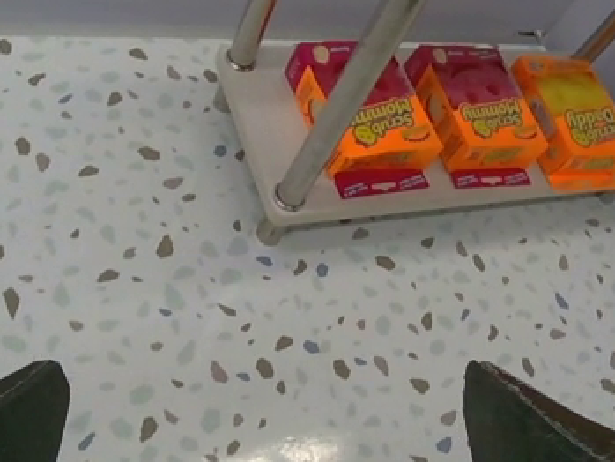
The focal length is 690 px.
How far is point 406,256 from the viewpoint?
0.70m

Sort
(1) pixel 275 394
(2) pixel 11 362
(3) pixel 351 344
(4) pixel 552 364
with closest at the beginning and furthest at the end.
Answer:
1. (2) pixel 11 362
2. (1) pixel 275 394
3. (3) pixel 351 344
4. (4) pixel 552 364

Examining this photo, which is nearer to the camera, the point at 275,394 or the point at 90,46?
the point at 275,394

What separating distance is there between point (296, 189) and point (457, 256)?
0.755 feet

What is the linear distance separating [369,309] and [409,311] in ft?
0.14

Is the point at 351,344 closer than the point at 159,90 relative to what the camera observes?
Yes

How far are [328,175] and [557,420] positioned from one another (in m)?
0.53

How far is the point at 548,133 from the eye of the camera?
0.73 m

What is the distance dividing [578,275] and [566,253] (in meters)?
0.03

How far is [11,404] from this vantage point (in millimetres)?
117

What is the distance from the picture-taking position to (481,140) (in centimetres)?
66.7

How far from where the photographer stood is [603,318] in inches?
29.62

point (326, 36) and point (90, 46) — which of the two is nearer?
point (90, 46)

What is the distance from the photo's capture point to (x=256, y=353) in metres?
0.58

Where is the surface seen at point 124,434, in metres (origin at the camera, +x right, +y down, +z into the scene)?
(-0.139, 0.154, 0.511)

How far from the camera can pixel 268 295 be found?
0.62 metres

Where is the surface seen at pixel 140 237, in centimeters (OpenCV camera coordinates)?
(-14.7, 0.6, 60.4)

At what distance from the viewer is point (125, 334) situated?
21.79 inches

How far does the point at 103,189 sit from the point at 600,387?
0.53 meters

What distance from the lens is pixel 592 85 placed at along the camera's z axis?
2.580ft

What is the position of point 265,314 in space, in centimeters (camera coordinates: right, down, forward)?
(-3.8, 7.4, 60.8)

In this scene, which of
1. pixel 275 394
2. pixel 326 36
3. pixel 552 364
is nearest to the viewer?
pixel 275 394

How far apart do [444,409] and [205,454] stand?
22.6 cm
